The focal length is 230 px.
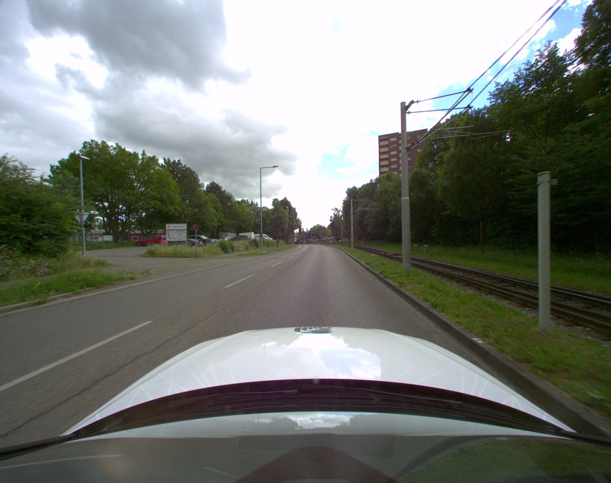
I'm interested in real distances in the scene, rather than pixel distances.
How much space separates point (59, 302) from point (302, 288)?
6238 mm

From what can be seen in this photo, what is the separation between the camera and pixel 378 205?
4904cm

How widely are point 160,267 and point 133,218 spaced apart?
30351 millimetres

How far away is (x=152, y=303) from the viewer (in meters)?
5.72

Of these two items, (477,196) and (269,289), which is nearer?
(269,289)

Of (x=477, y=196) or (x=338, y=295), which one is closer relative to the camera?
(x=338, y=295)

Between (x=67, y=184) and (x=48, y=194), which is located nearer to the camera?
(x=48, y=194)

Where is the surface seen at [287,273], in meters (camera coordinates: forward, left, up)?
(10.50, 1.02, -1.52)

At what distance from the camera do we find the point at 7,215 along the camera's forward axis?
9.73 m

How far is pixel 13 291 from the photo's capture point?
5942 mm

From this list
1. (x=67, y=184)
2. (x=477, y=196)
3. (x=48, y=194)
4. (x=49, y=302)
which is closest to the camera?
(x=49, y=302)

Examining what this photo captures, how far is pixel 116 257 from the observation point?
830 inches

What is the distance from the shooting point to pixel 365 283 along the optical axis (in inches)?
318

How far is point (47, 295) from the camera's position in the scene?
6022mm

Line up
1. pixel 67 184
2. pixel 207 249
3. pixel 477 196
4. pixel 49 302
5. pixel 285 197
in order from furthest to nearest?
pixel 285 197
pixel 67 184
pixel 207 249
pixel 477 196
pixel 49 302

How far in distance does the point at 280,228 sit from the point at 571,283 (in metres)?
33.3

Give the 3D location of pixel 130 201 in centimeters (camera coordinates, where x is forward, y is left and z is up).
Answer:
(2954, 2310, 499)

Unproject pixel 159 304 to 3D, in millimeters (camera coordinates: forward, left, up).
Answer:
(5670, 3733, -1562)

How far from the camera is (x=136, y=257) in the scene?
69.1 feet

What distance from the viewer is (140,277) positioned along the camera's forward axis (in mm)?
9555

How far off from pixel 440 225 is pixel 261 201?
23.3 meters

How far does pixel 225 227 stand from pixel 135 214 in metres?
25.0

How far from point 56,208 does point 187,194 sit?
112 ft
